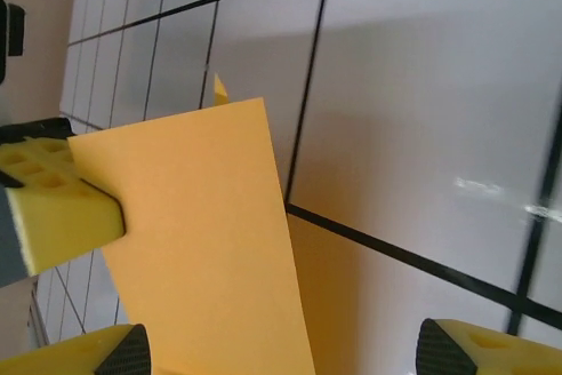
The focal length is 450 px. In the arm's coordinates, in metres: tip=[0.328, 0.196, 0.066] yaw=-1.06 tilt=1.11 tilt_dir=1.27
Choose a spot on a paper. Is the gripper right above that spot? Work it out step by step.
Paper: at (201, 265)
Spot straight below the gripper: (445, 330)
Error right in the image ≈ -0.062 m
Error up in the image ≈ 0.020 m
Image right, in the arm's axes = (cos(yaw), sin(yaw)) = (cos(-1.06), sin(-1.06)) = (0.489, -0.872)
Image up, in the arm's axes = (-sin(yaw), cos(yaw)) = (0.872, 0.489)
Move = error right * image right + error up * image up = -0.062 * (0.489, -0.872) + 0.020 * (0.872, 0.489) = (-0.013, 0.064) m
New position = tip + move = (0.328, 0.196) + (-0.013, 0.064) = (0.315, 0.260) m
Length of the move = sqrt((-0.013)^2 + 0.064^2) = 0.065 m
Lined up (within 0.02 m)? 0.065 >= 0.02, so no
